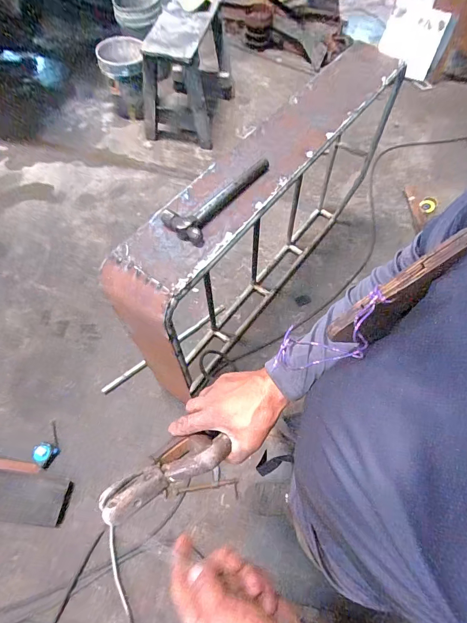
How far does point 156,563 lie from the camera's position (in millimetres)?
1097

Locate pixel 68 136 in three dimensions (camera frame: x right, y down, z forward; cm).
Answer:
(-101.7, -106.5, 227.7)

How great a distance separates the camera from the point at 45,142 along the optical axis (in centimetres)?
222.1

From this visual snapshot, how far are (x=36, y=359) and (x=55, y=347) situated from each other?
0.091 m

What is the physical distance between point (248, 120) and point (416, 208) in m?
1.272

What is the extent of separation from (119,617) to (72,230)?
5.746 ft

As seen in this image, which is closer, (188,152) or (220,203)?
(220,203)

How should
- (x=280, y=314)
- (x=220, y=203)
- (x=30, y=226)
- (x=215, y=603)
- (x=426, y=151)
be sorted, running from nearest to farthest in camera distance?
(x=215, y=603), (x=220, y=203), (x=280, y=314), (x=30, y=226), (x=426, y=151)

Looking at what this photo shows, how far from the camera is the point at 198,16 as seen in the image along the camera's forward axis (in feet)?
7.076

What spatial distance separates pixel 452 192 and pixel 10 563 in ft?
9.322

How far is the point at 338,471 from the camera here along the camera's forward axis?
0.876ft

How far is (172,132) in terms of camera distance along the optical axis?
7.493ft

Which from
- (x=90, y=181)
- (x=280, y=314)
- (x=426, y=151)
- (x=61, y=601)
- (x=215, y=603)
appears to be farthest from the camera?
(x=426, y=151)

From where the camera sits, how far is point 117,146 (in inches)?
90.56

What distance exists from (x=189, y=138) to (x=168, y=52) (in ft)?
1.444

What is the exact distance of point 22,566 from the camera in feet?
3.625

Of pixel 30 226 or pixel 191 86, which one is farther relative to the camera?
pixel 191 86

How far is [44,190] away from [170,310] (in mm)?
1830

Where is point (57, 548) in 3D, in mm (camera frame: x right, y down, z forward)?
(-627, 847, 1138)

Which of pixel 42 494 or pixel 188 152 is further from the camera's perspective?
pixel 188 152

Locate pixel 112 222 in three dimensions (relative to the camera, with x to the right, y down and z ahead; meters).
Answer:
(-0.664, -0.483, 1.971)

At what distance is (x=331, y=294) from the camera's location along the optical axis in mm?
1714

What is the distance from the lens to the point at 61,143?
2.238 m
